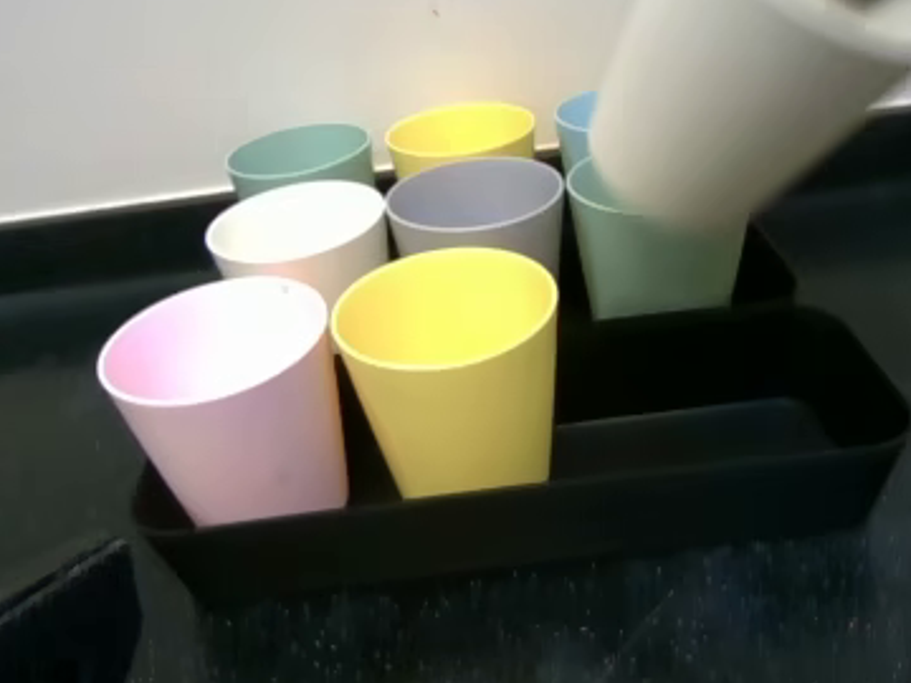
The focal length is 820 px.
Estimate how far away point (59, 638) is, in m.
0.090
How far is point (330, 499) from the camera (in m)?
0.283
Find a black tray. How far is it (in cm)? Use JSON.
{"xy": [735, 418], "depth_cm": 33.0}
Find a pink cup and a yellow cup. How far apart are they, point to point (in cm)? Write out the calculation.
Pink cup: pixel (165, 373), depth ≈ 27.6 cm
Yellow cup: pixel (446, 317), depth ≈ 30.1 cm
Gap across the image ≈ 9.6 cm
Depth gap = 30.1 - 27.6 = 2.5 cm
Distance = √(gap across the image² + depth gap²) = √(9.6² + 2.5²) = 9.9 cm
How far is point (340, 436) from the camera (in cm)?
28.9
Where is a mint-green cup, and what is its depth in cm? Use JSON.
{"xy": [661, 269], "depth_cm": 32.7}
